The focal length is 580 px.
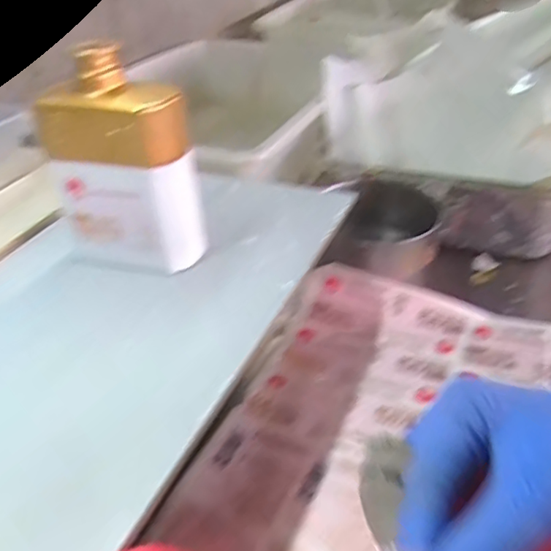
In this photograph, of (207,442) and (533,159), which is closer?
(207,442)

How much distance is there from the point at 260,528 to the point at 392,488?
0.734 ft

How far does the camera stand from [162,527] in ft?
1.338

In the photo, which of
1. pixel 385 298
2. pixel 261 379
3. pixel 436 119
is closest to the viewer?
pixel 261 379

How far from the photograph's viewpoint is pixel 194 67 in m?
1.107

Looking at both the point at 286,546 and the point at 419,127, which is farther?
the point at 419,127

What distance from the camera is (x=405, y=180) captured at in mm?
635

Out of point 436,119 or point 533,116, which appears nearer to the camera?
point 533,116

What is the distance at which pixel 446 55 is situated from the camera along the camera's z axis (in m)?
0.764

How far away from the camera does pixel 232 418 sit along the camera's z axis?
0.486 m

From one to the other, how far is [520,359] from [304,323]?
201 millimetres

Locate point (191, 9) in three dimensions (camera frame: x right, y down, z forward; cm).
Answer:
(-16.2, -51.1, 111.6)

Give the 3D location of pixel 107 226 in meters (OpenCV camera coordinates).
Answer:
(-0.129, -0.038, 0.445)

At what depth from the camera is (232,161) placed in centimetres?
63.2

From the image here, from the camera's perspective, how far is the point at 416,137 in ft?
2.639

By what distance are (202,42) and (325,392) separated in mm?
810

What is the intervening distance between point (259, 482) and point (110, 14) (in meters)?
0.746

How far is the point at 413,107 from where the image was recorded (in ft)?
2.596

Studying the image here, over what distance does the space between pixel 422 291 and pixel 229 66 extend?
676mm

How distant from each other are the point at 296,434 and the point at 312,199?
0.213 meters

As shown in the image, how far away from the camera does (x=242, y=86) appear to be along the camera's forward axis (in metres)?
1.065

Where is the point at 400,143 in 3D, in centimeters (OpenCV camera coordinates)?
(17.0, -18.0, 79.4)

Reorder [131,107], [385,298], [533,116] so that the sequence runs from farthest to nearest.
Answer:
[533,116] > [385,298] > [131,107]
